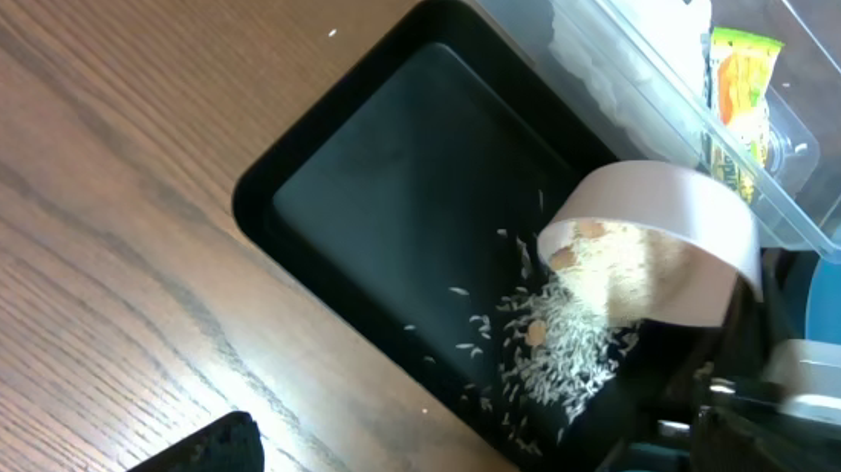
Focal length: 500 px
Operator: How far apart are the jaw tips and the black tray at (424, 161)?
Robot: Estimated at 254 millimetres.
Operator: does the gripper need to shift left to line up with the snack wrapper
Answer yes or no.
Robot: No
Operator: Ignoring left-right and up-down, how far ahead of the fingers along the approach axis is the snack wrapper?
Robot: Roughly 297 millimetres ahead of the tips.
Operator: Up or down, and how much, to bring the fingers in line with the snack wrapper in the wrist camera picture?
Robot: Offset is 53 millimetres up.
